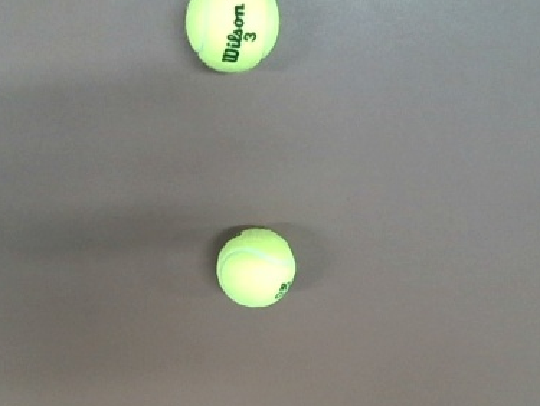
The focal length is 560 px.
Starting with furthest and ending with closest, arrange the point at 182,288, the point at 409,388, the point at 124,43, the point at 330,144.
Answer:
the point at 409,388
the point at 182,288
the point at 330,144
the point at 124,43

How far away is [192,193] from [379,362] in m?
0.251

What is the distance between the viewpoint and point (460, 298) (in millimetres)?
533

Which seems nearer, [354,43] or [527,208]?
[354,43]

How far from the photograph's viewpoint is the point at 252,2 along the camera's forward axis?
0.400 metres

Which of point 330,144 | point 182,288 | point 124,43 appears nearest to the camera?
point 124,43

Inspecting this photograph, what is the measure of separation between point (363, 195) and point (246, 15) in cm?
18.7

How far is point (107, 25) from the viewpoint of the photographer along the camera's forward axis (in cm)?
45.0

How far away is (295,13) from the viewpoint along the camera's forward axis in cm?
45.3

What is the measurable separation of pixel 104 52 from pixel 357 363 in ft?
1.220

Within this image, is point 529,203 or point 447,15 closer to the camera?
point 447,15

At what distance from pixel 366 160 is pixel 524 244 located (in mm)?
169

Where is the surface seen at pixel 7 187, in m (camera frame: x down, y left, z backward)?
(-0.013, 0.233, -0.486)

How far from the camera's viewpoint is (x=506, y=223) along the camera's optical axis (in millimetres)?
511

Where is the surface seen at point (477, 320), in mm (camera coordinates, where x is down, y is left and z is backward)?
(114, -200, -540)

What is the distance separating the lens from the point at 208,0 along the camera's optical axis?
398mm

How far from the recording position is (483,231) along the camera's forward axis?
513mm

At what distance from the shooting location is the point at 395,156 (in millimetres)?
490

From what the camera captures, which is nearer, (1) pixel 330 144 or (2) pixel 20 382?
(1) pixel 330 144

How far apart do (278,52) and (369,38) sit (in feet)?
0.238

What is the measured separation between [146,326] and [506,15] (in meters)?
0.411

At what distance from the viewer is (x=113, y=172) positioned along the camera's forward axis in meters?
0.485

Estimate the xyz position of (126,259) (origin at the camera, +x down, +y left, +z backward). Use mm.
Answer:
(53, 134, -510)
